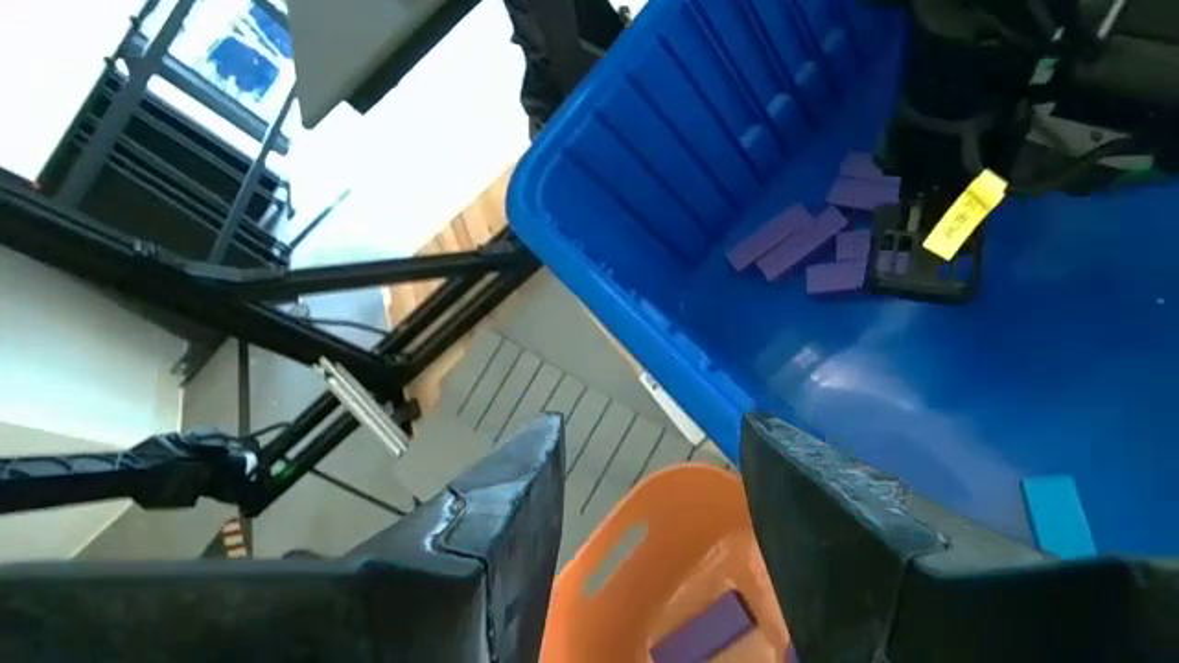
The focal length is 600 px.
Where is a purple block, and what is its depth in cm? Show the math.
Pixel: (793, 220)
Endpoints: (730, 263), (806, 210)
Apparent span = sqrt((806 - 730)**2 + (263 - 210)**2) = 93 px
True span ~ 7.4 cm
Depth = focal length * true span / apparent span = 600 * 7.4 / 93 = 47.7 cm
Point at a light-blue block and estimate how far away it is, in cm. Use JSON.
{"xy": [1058, 518], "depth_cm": 32.6}
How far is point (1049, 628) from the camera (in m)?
0.042
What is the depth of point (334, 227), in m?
2.462
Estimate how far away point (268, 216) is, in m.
2.692
